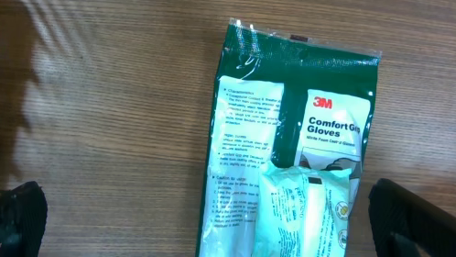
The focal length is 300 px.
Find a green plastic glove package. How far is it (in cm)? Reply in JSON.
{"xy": [297, 85], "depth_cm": 23.5}
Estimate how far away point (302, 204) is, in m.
0.20
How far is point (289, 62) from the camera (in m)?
0.23
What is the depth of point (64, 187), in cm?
22.9
